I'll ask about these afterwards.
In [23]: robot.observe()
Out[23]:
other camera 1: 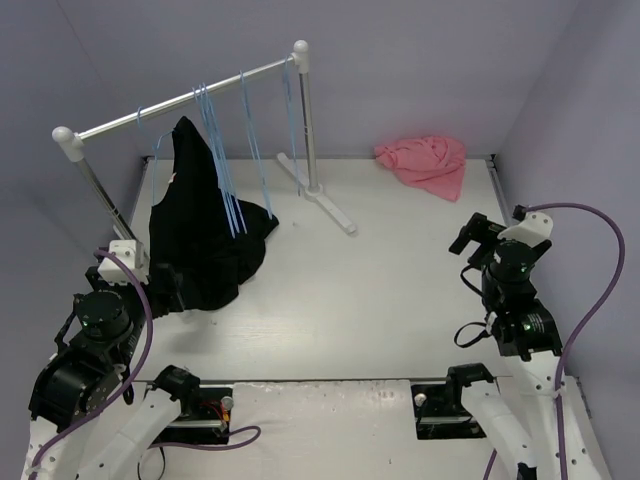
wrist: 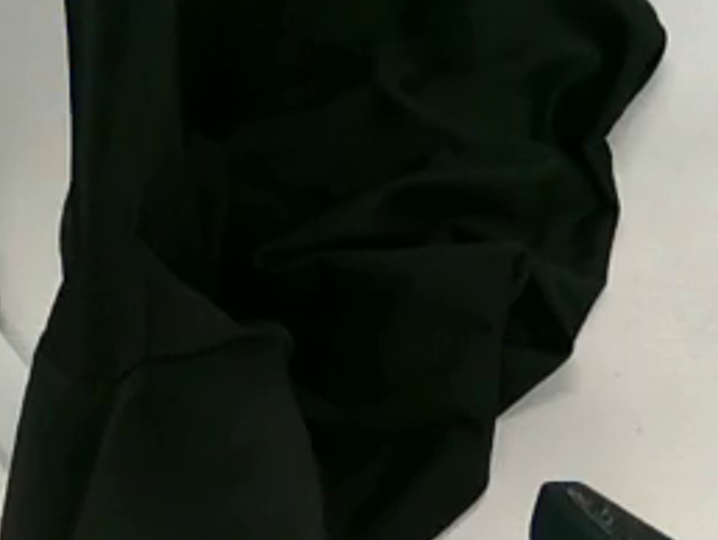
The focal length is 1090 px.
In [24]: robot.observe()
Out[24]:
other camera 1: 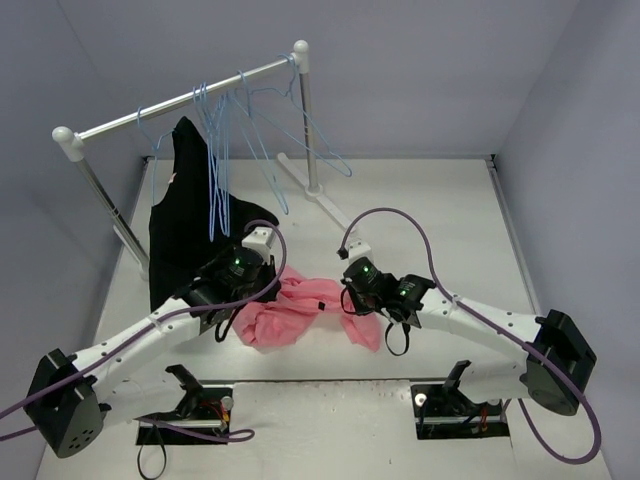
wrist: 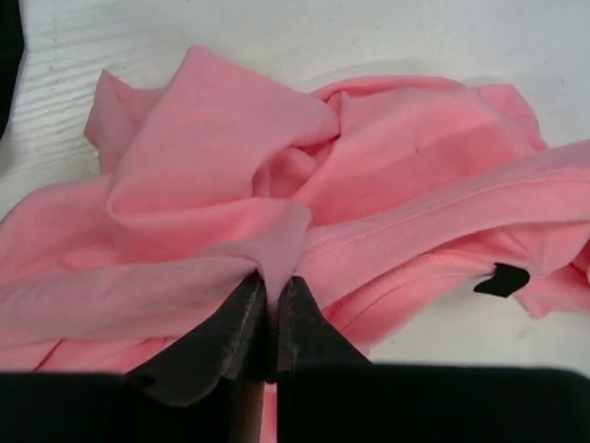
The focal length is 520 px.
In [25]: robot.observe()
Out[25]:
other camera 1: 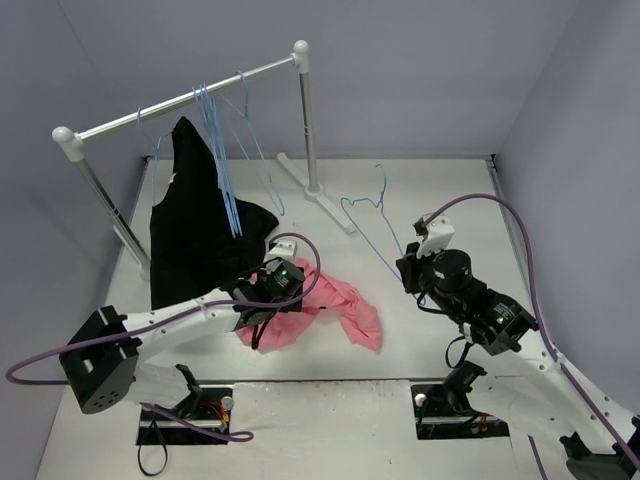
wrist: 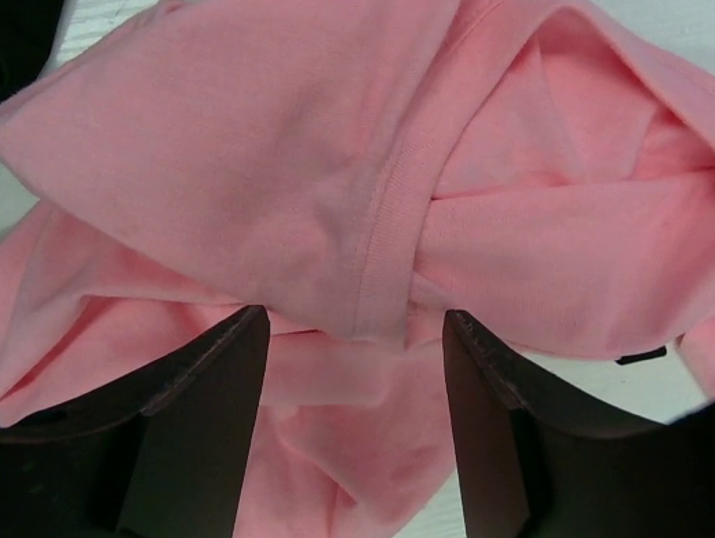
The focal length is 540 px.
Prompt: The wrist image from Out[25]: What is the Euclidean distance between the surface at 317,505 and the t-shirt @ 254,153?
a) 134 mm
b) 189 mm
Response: a)

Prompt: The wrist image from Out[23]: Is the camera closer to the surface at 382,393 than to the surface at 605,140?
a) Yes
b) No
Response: a)

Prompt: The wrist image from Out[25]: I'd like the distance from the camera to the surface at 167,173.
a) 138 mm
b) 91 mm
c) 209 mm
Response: a)

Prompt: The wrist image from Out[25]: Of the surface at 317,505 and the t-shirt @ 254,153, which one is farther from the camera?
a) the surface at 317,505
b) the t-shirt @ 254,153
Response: a)

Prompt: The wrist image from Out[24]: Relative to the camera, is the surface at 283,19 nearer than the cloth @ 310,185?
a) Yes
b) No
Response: b)

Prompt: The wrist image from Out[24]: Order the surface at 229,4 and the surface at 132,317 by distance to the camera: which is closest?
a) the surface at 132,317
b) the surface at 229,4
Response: a)

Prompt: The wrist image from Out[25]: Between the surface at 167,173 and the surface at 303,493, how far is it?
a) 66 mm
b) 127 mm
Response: b)

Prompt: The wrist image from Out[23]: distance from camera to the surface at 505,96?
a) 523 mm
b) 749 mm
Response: a)

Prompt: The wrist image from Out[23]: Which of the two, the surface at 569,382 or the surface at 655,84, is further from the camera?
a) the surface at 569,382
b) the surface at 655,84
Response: b)

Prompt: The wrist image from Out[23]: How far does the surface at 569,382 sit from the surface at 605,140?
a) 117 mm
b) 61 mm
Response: a)

